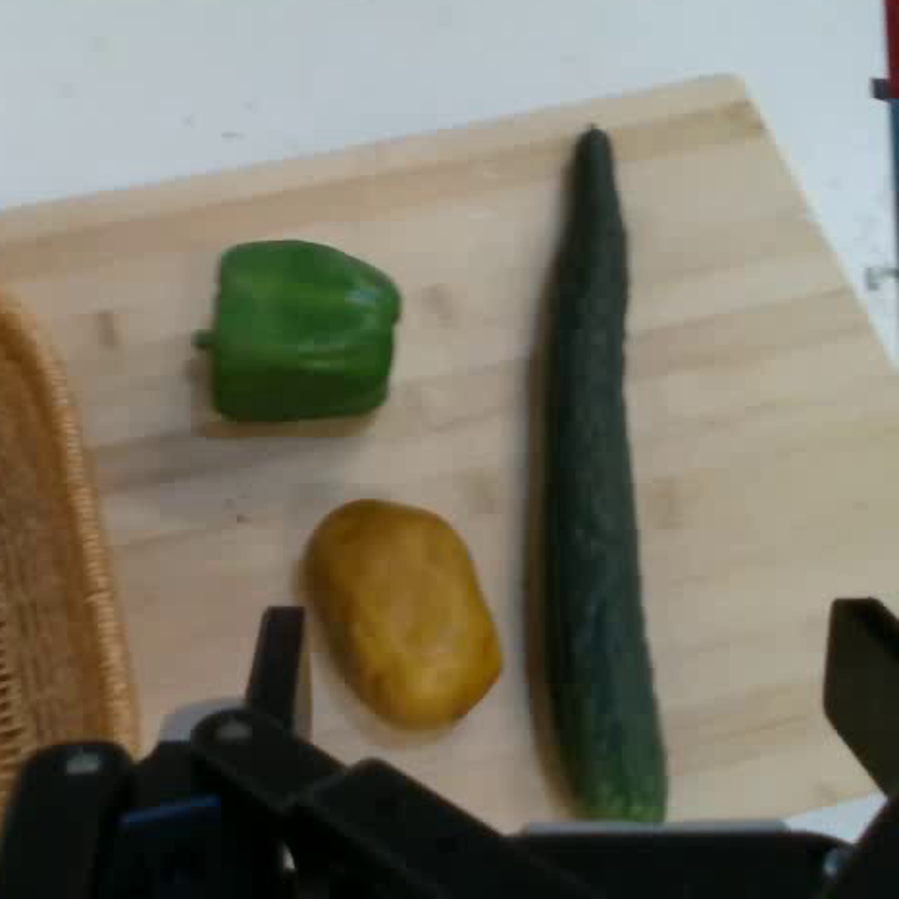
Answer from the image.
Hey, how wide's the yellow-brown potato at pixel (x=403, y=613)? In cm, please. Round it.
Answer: Something like 6 centimeters.
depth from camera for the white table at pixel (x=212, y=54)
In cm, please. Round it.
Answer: Estimated at 64 centimeters.
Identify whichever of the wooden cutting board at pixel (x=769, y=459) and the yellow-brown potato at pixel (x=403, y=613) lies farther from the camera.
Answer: The wooden cutting board sits farther back.
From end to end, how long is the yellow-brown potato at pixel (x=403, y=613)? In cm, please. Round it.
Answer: Looks like 9 centimeters.
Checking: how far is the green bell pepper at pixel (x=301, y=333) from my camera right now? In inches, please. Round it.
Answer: That's 18 inches.
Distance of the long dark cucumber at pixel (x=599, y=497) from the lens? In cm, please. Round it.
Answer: About 46 centimeters from the camera.
